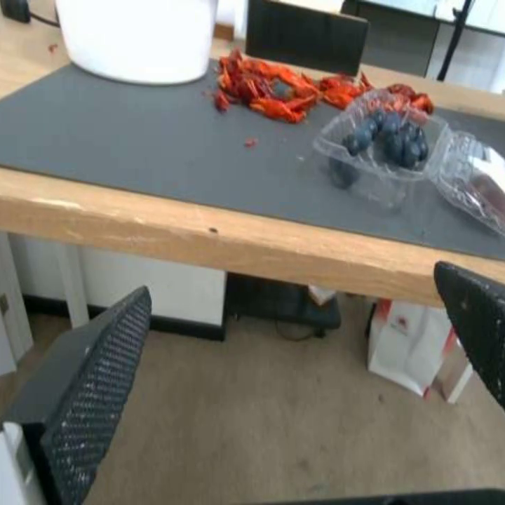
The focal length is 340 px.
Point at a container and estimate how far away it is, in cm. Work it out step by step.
Pixel: (130, 41)
Opposite edges: (65, 42), (211, 42)
Size in the image = 211 − 65 = 146 px
True size ≈ 18.2 cm
Depth = focal length × true size / size in the image = 340 × 18.2 / 146 = 42.4 cm
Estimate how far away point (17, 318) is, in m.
1.01
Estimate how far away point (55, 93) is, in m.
0.36
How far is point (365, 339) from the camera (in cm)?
132.4
